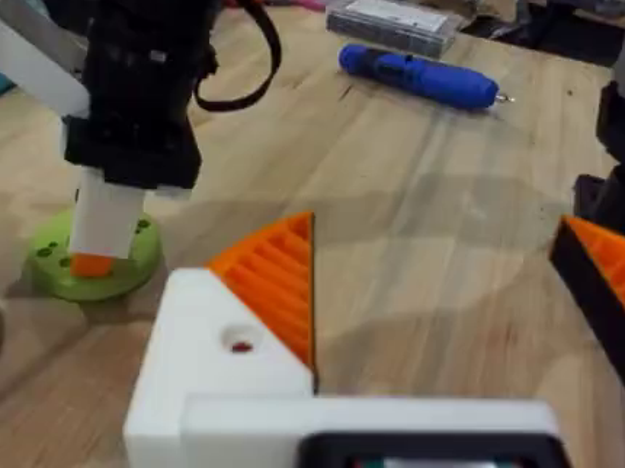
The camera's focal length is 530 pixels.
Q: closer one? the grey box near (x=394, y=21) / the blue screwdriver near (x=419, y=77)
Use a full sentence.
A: Weighing the grey box near (x=394, y=21) against the blue screwdriver near (x=419, y=77) for camera distance, the nearer is the blue screwdriver.
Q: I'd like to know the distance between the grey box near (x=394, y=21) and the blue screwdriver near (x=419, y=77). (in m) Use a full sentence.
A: The real-world distance between the grey box near (x=394, y=21) and the blue screwdriver near (x=419, y=77) is approximately 0.184 metres.
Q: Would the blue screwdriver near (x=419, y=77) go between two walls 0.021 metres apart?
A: No.
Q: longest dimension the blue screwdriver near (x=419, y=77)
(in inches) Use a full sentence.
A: In real life, the blue screwdriver near (x=419, y=77) is about 8.2 inches long.
